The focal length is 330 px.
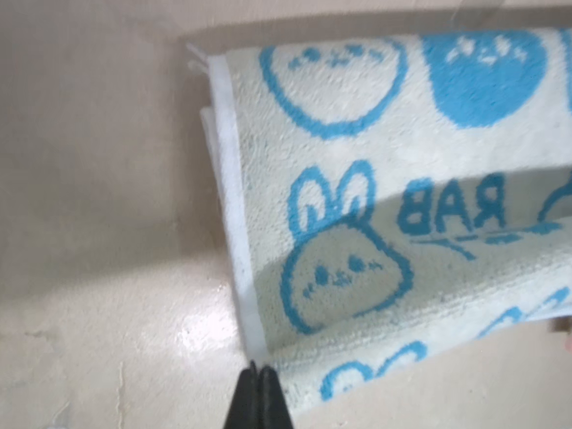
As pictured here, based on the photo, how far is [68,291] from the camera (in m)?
0.123

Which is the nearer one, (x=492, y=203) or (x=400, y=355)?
(x=400, y=355)

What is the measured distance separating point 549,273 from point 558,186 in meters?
0.046

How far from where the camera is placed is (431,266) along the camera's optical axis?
123 mm

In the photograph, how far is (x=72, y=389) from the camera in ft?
0.434

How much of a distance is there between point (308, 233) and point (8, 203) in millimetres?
109

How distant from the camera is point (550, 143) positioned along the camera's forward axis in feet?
0.469

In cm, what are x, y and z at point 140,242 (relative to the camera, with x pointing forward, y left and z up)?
(12.7, 5.8, -1.0)

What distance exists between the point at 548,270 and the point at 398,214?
0.054 metres

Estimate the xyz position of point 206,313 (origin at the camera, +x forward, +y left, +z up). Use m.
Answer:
(0.140, 0.035, -0.039)

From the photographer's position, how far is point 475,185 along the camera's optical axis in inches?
5.43

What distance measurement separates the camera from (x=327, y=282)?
0.118 meters

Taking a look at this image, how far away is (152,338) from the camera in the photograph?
0.137 m

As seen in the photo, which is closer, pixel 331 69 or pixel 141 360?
pixel 331 69

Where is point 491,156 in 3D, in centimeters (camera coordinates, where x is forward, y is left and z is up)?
(13.6, -8.1, 2.2)

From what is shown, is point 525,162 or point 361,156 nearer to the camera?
point 361,156

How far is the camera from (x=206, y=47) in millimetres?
118

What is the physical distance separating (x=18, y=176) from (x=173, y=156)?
0.055 metres

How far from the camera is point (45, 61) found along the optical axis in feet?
0.346

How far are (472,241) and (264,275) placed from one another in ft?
0.270
